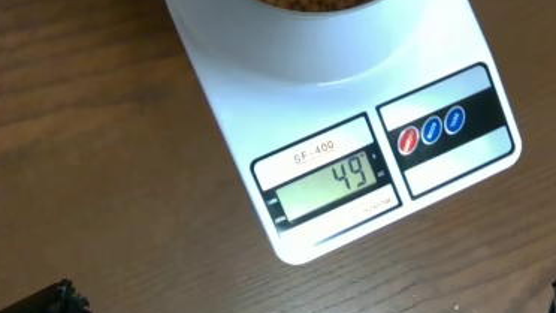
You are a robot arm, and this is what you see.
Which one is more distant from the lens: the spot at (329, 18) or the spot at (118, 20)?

The spot at (118, 20)

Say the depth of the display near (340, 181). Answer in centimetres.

25.8 cm

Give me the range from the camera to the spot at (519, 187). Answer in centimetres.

27.9 cm

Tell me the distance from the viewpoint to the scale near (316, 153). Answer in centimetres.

25.5 cm

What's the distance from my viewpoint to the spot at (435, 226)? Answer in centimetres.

27.7 cm

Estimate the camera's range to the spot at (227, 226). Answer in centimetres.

27.3 cm

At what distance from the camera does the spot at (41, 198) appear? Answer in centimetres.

26.9 cm

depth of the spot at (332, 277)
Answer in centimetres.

27.4 cm

